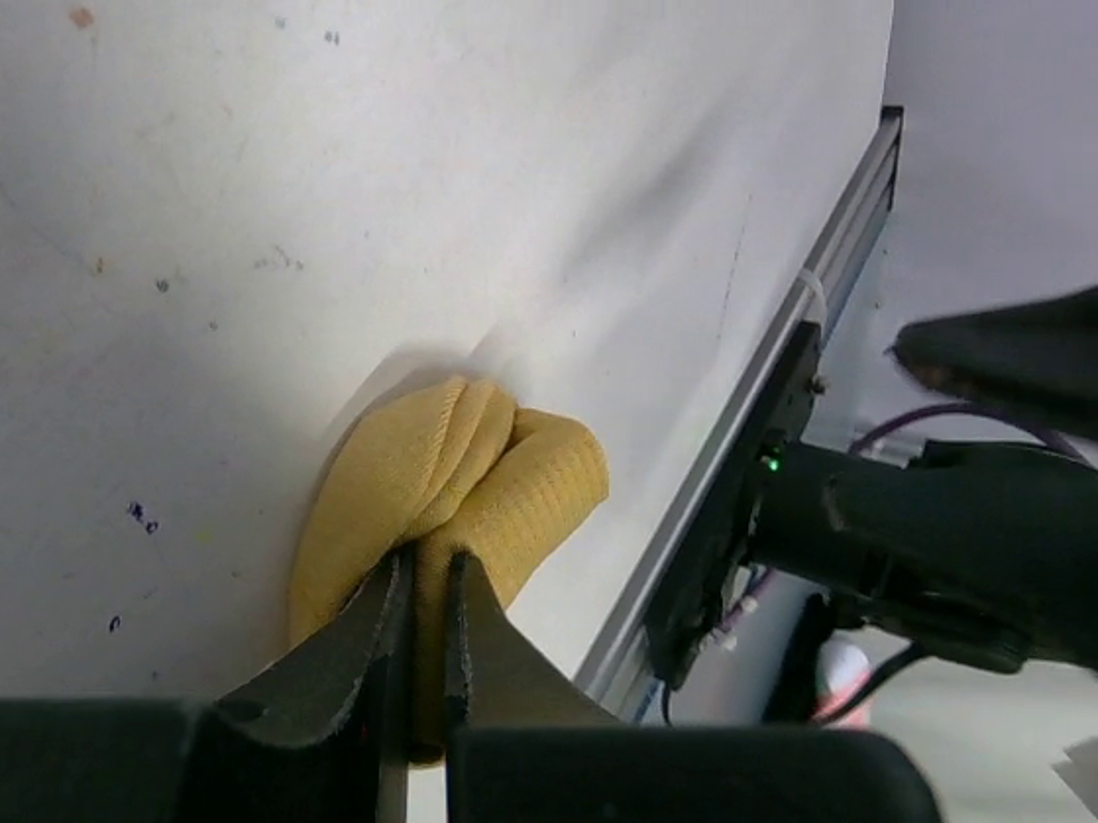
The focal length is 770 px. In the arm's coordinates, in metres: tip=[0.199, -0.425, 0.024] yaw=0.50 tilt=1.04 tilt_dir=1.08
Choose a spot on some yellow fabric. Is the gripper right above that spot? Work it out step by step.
Yellow fabric: at (460, 482)
Where the gripper would land: (374, 545)
Offset right in the image ≈ 0.005 m
Offset up in the image ≈ 0.017 m
Image right, in the arm's axes = (cos(yaw), sin(yaw)) = (cos(0.50), sin(0.50)) = (0.878, 0.479)
Image up, in the arm's axes = (-sin(yaw), cos(yaw)) = (-0.479, 0.878)
Move = offset right × image right + offset up × image up = 0.005 × (0.878, 0.479) + 0.017 × (-0.479, 0.878) = (-0.004, 0.017) m
Goal = tip + move = (0.199, -0.425) + (-0.004, 0.017) = (0.195, -0.408) m
Length of the move = √((-0.004)² + 0.017²) = 0.017 m
Lined up (within 0.02 m)? 0.017 < 0.02, so yes
